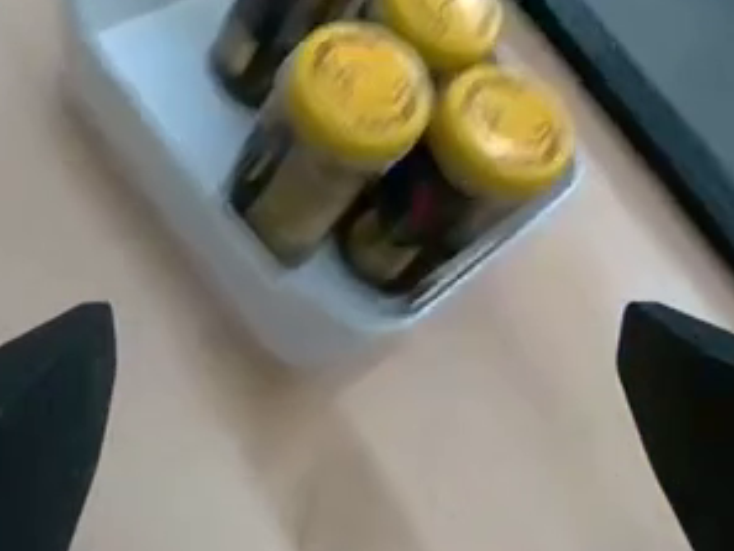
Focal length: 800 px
Operator: I need to know which is nearer the camera, point [265, 72] or point [631, 280].
Robot: Point [265, 72]
Operator: What is the distance between the camera and point [399, 253] (mm)?
Robot: 320 mm
Operator: What is the distance between the camera and point [154, 352] (mm)?
Robot: 307 mm
Operator: Next, the distance between point [465, 193] and point [161, 238]. In mm, please.
Robot: 128 mm
Operator: depth of point [465, 193]
In mm, please.
Robot: 276 mm
Operator: For this image, determine the depth of point [161, 238]. In mm, please.
Robot: 325 mm
Operator: Estimate the camera's range to point [117, 127]. In mm, please.
Robot: 308 mm
